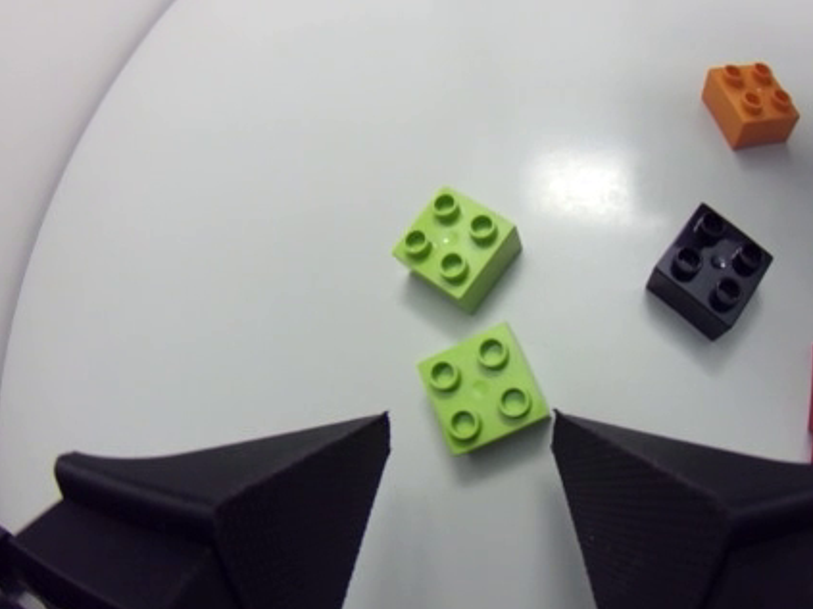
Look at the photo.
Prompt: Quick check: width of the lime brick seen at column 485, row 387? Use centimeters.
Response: Maybe 3.1 cm.

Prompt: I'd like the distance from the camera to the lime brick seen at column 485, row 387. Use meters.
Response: I'd estimate 0.128 m.

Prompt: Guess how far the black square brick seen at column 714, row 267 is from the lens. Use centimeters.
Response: The depth is 12.3 cm.

